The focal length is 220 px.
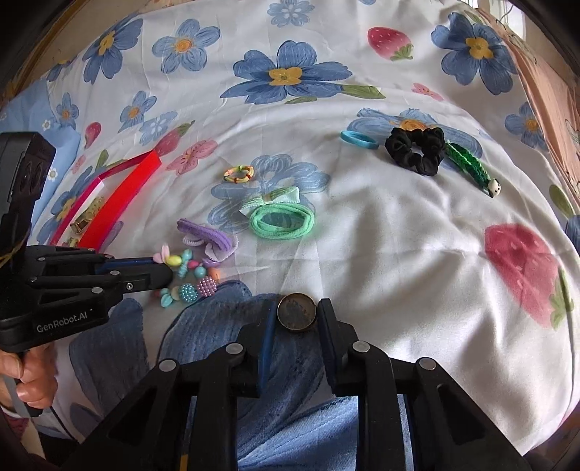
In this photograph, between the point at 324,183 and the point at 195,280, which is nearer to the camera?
the point at 195,280

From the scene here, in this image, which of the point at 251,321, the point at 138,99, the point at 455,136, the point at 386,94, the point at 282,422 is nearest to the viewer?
the point at 282,422

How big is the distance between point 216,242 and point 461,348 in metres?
0.17

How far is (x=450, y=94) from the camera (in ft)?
1.08

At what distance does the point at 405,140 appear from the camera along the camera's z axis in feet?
0.58

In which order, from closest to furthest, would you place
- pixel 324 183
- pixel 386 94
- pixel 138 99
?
pixel 324 183
pixel 386 94
pixel 138 99

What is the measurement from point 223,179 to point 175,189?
65 mm

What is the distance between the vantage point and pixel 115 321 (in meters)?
0.12

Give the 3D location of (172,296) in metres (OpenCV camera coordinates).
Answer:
(-0.080, 0.032, 0.130)

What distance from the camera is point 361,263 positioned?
0.439 feet

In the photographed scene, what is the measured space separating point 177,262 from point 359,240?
5.18 inches

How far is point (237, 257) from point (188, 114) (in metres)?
0.41

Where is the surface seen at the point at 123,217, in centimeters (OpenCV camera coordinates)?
(-21.2, -3.7, 21.6)

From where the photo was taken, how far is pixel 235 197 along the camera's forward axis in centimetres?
19.2

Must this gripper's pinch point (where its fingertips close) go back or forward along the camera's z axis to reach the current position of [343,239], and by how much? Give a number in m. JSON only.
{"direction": "forward", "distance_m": 0.019}

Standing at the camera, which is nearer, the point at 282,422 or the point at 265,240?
the point at 282,422

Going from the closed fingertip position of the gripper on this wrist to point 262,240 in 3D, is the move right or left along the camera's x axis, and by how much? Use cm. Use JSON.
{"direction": "left", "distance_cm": 2.4}

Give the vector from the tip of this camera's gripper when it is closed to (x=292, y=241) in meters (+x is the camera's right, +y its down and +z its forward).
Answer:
(-0.002, -0.041, 0.023)

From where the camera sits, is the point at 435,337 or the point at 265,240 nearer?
the point at 435,337

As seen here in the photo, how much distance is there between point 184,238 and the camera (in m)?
0.16

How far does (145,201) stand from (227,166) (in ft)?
0.37

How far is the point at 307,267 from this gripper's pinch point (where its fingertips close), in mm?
27

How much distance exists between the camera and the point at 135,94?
1.278 feet

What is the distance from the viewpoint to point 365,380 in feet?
0.20

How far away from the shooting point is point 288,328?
0.11 meters

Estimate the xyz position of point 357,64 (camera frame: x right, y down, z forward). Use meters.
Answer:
(0.144, -0.417, 0.365)

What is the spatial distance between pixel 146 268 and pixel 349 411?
0.14 meters
